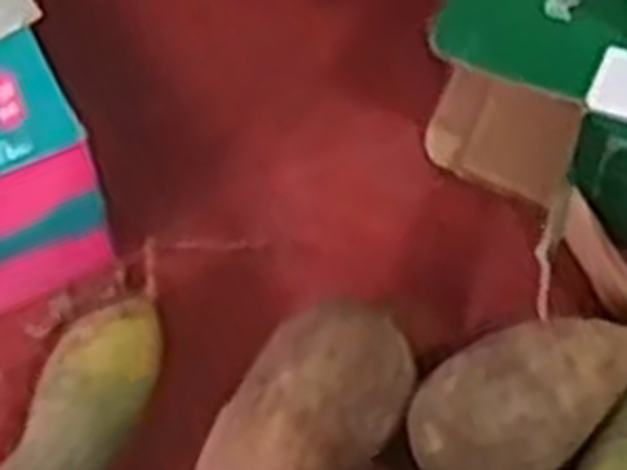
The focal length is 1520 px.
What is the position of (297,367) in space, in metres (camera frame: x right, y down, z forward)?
(-0.008, 0.067, 0.775)

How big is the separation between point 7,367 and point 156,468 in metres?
0.127

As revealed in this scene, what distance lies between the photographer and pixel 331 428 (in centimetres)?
76.8

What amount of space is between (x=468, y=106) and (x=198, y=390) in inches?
9.57

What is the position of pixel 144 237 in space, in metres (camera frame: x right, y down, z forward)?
(-0.097, 0.001, 0.875)

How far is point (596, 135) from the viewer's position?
0.781 metres

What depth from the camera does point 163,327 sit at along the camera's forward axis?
0.815m

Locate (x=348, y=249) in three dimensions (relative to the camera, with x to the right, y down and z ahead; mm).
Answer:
(20, 8, 870)

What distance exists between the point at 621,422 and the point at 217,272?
0.764 ft

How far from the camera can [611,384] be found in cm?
79.1

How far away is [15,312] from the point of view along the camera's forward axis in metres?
0.866

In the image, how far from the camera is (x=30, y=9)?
77.7 centimetres

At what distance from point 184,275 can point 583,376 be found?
22.4 cm

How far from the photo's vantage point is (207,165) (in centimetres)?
89.6

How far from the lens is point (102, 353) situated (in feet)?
2.624

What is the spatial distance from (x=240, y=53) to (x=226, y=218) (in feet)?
0.369

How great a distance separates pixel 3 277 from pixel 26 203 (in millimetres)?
102

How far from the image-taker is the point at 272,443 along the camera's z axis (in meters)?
0.753
